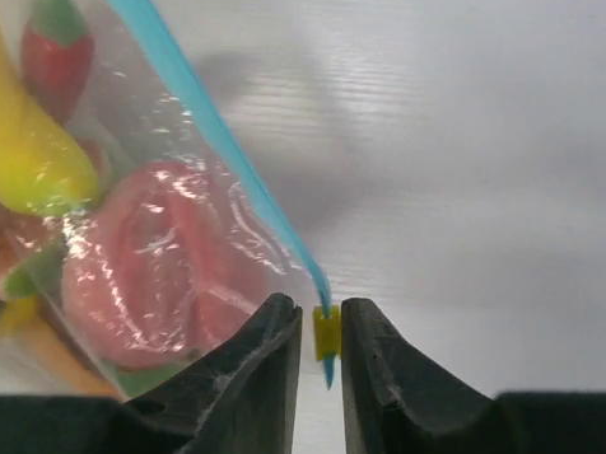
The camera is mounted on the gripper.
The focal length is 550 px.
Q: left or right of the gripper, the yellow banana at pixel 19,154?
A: left
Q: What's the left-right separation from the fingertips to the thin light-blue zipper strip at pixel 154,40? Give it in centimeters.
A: left: 8.9
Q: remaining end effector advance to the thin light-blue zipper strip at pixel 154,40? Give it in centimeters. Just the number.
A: 18.0
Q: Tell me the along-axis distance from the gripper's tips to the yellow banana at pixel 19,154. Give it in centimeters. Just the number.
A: 8.8
